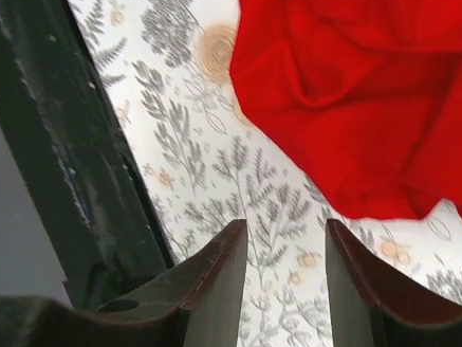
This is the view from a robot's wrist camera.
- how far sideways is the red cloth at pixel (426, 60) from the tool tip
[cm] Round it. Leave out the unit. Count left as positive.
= -7
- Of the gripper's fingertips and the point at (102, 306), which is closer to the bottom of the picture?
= the point at (102, 306)
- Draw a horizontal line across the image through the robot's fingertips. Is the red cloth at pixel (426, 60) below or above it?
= above
